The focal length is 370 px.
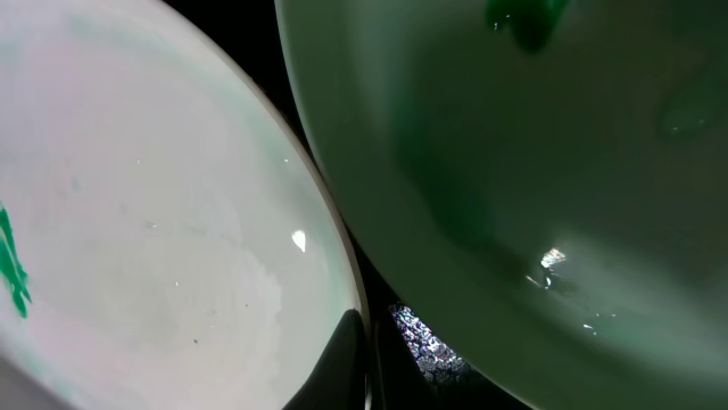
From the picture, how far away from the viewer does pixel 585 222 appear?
3.16 inches

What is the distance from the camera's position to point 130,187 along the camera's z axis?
4.28 inches

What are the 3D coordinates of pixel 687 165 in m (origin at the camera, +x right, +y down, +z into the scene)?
(0.064, -0.007, 0.071)

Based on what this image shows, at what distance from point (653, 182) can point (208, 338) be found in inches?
5.04

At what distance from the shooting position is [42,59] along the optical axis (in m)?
0.101

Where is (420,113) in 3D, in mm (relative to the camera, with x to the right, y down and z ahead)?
(13, -20, 80)

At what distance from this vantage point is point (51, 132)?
109mm

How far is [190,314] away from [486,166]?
0.101m

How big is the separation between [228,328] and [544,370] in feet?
0.299

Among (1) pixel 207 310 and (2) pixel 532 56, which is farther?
(1) pixel 207 310

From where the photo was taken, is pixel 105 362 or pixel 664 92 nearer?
pixel 664 92

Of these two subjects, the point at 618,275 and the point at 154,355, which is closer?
the point at 618,275

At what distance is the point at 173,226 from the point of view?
0.109 meters

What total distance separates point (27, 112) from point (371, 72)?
10.7 cm

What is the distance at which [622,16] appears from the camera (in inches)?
2.63

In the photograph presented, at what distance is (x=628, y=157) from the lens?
0.241ft

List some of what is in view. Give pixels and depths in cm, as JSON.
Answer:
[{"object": "white plate", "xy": [171, 205], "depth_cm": 10.7}, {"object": "shaded green plate", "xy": [546, 170], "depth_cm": 7.9}]

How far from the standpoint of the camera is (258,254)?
10.5 centimetres
